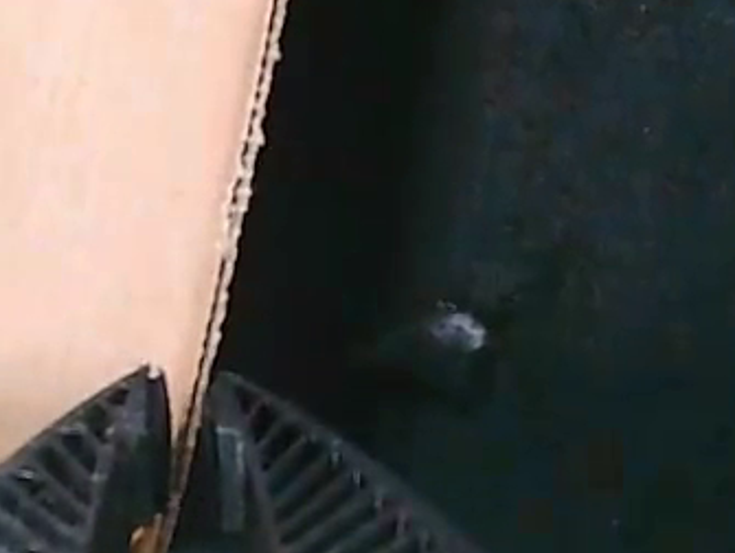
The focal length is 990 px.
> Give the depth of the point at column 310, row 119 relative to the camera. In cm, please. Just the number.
16.8
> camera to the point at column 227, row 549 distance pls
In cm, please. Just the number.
15.7
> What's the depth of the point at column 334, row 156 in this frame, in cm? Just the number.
16.8
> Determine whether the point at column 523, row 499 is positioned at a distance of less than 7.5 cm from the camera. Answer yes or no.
No.
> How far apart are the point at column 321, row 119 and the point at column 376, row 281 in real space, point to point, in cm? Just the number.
2.9
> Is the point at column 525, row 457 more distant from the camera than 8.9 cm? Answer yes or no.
Yes.
